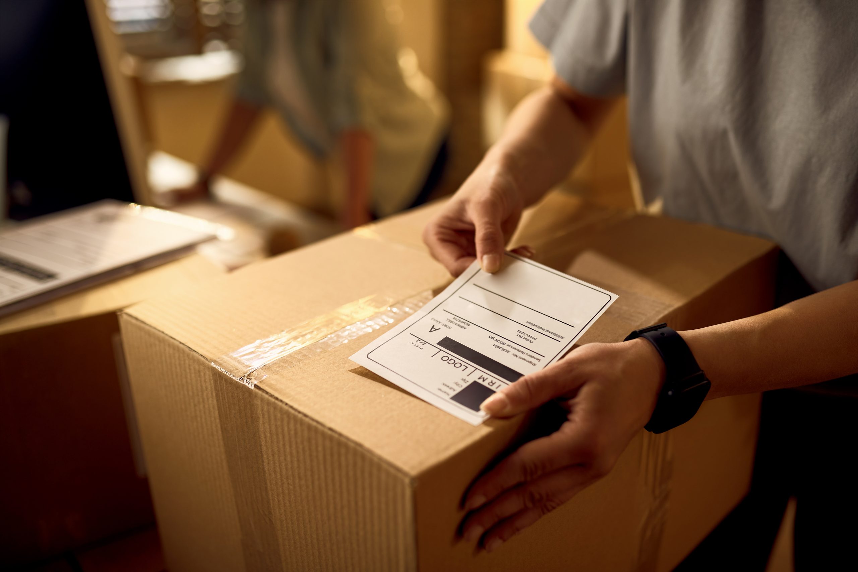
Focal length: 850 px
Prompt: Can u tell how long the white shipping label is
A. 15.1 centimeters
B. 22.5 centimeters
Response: A. 15.1 centimeters

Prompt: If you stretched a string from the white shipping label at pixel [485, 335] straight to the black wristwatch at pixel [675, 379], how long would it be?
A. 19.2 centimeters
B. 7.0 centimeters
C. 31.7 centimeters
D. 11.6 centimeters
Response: D. 11.6 centimeters

